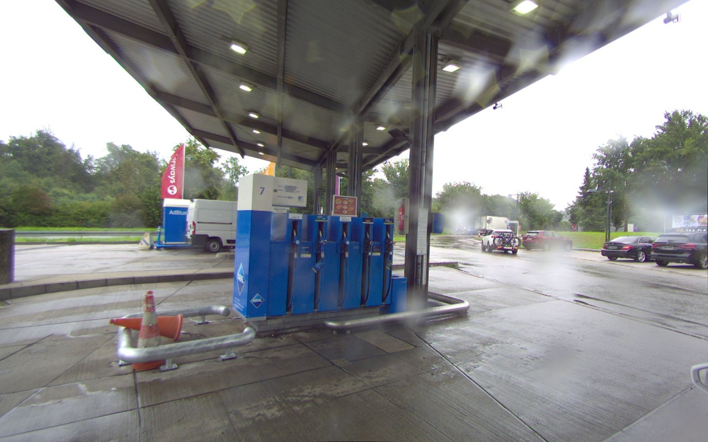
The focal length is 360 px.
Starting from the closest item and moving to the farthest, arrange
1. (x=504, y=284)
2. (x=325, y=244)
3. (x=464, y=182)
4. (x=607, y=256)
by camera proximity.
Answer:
(x=325, y=244) → (x=504, y=284) → (x=607, y=256) → (x=464, y=182)

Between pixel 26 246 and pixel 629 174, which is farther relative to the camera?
pixel 629 174

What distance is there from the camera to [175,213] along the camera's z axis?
61.6 feet

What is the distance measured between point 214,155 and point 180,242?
27.2 meters

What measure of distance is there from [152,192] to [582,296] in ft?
136

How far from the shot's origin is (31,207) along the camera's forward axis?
33.7 meters

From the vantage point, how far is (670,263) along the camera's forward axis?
1713cm

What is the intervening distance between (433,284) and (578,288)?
3.59m

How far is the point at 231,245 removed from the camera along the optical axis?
453 centimetres

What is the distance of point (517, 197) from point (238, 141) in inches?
2772

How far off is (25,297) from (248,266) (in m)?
5.30

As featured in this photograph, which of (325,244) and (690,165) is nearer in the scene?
(325,244)

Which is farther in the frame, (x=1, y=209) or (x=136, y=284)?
(x=1, y=209)

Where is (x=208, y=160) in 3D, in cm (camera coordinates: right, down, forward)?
(-1733, -712, 4254)

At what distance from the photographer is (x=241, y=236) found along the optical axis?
4686mm

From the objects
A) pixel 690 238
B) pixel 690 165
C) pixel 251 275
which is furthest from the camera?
pixel 690 165

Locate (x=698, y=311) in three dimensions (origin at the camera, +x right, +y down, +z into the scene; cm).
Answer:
(640, 158, 680)

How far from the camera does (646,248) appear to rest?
17620 millimetres

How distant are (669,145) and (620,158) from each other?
573 cm

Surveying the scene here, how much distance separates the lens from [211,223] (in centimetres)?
1712

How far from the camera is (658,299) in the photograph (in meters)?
7.70

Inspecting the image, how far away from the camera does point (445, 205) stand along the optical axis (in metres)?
75.2

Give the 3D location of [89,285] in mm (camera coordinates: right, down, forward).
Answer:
(-5625, 1246, 7651)
